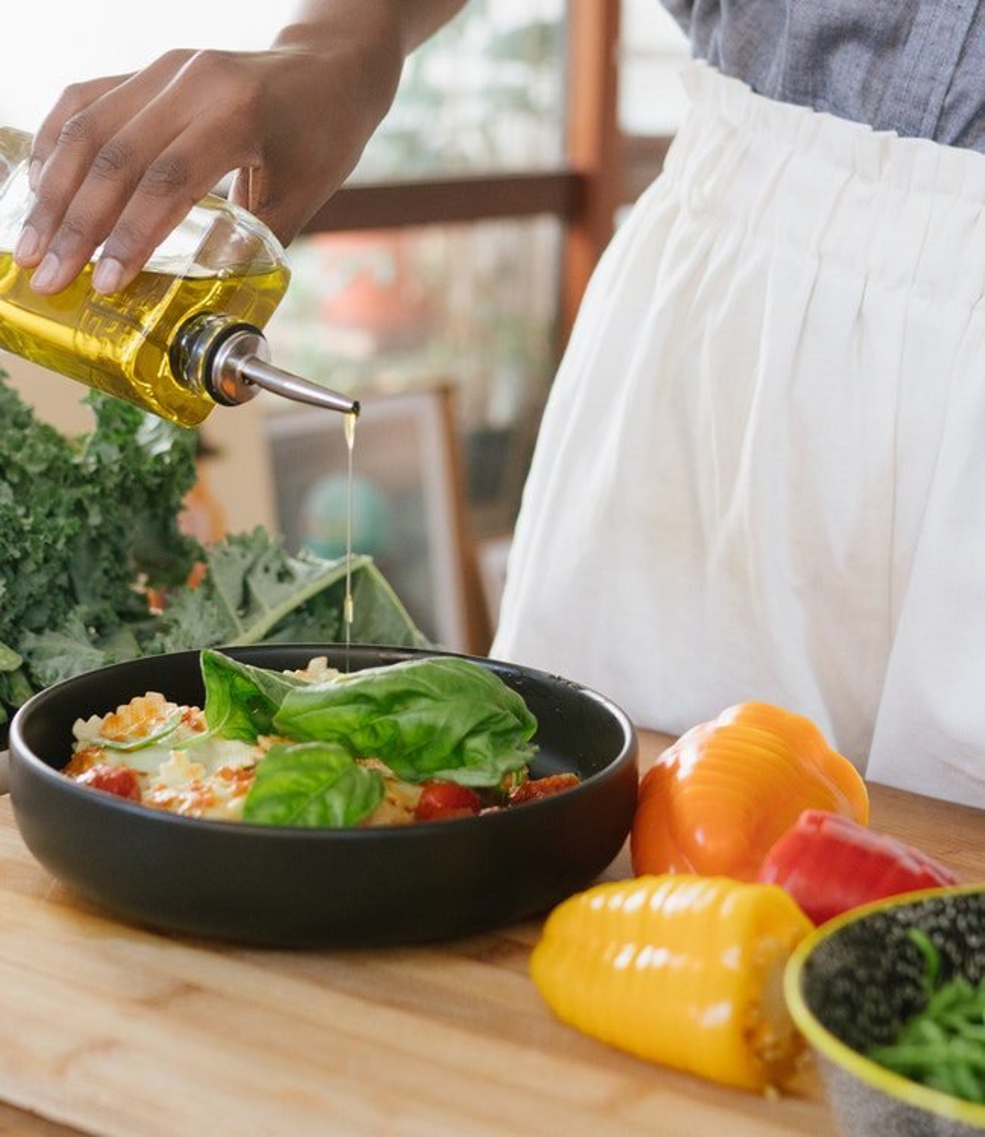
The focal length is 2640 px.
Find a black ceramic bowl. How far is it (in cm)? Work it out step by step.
Position in the image: (325, 858)
Endpoints: (15, 817), (625, 831)
Apparent size = √((625 − 15)² + (831 − 817)²) = 610 px
Physical size ≈ 21.3 cm
Distance from the camera = focal length × physical size ÷ apparent size = 2640 × 21.3 ÷ 610 = 92.2 cm
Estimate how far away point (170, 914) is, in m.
0.923
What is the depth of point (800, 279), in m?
1.224
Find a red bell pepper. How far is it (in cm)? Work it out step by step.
Position in the image: (846, 864)
Endpoints: (764, 860), (953, 873)
Apparent size = √((953 − 764)² + (873 − 860)²) = 189 px
Physical size ≈ 6.5 cm
Distance from the camera = focal length × physical size ÷ apparent size = 2640 × 6.5 ÷ 189 = 90.8 cm
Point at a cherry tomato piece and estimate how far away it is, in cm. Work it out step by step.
Position in the image: (543, 787)
Endpoints: (509, 798), (578, 776)
Apparent size = √((578 − 509)² + (798 − 776)²) = 72 px
Physical size ≈ 2.7 cm
Distance from the camera = focal length × physical size ÷ apparent size = 2640 × 2.7 ÷ 72 = 99.0 cm
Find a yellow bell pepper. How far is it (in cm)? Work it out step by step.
Position in the image: (679, 972)
Endpoints: (543, 936), (785, 1005)
Apparent size = √((785 − 543)² + (1005 − 936)²) = 252 px
Physical size ≈ 8.2 cm
Distance from the camera = focal length × physical size ÷ apparent size = 2640 × 8.2 ÷ 252 = 85.9 cm
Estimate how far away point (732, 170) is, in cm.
125.5
